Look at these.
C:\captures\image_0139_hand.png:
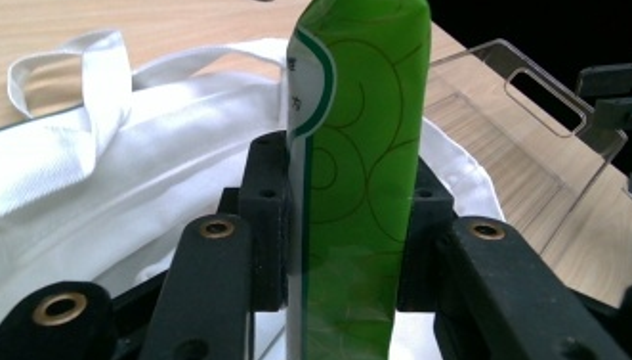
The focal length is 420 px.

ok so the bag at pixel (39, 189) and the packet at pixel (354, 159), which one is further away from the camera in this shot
That would be the bag.

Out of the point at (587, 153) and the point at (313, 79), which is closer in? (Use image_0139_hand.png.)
The point at (313, 79), by the look of it.

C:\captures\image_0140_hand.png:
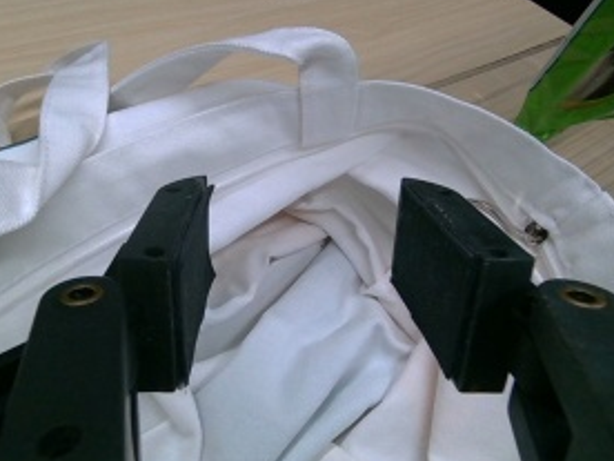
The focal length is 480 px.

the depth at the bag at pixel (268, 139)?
Around 20.1 centimeters.

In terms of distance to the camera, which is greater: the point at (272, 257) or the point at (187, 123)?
The farther one is the point at (272, 257).

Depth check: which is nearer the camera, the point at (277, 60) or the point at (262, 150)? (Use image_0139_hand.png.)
The point at (262, 150) is closest.

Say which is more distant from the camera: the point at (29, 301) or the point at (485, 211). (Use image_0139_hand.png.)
The point at (485, 211) is the more distant one.

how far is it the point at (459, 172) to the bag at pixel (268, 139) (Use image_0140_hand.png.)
I get 8.9 centimeters.

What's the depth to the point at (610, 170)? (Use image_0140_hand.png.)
It's about 37.8 centimeters away.

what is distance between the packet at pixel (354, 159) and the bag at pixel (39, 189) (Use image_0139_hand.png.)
About 11.6 centimeters, straight-line.

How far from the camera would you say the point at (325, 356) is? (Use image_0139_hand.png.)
9.2 centimeters or so.

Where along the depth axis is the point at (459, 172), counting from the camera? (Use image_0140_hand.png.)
It's about 22.3 centimeters away.

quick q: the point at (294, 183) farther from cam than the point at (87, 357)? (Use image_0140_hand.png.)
yes

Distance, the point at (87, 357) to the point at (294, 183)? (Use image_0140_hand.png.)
approx 15.8 centimeters

